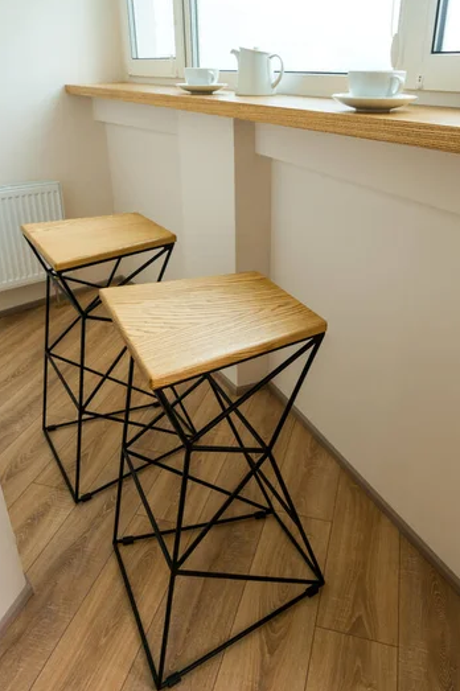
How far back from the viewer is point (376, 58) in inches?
52.6

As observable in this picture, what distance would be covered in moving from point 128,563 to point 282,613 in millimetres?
419

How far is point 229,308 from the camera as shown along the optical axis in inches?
43.3

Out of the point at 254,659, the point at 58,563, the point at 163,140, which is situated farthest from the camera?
the point at 163,140

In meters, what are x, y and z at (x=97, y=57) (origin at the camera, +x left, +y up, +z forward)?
(0.67, 1.45, 2.57)

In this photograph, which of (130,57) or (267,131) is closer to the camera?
(267,131)

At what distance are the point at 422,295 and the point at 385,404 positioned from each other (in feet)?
1.16

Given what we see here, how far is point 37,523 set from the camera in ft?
5.00

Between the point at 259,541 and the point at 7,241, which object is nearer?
the point at 259,541

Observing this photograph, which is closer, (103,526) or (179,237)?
(103,526)

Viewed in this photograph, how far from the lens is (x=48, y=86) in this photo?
2.47m

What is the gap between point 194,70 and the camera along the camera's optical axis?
5.47 ft

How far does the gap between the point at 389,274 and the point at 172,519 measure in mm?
913

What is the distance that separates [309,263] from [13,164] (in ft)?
5.48

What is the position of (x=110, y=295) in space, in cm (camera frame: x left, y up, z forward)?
(26, 11, 115)

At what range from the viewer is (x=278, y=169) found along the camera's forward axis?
1.68 meters

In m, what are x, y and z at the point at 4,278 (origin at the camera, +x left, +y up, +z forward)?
(1.10, 0.33, 2.56)

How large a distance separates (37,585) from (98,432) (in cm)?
61

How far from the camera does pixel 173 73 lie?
2264 mm

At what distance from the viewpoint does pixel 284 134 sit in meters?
1.52

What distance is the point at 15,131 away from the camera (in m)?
2.44

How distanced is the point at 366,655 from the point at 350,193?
1116 mm

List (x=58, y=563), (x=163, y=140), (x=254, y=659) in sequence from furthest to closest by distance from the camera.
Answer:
(x=163, y=140)
(x=58, y=563)
(x=254, y=659)
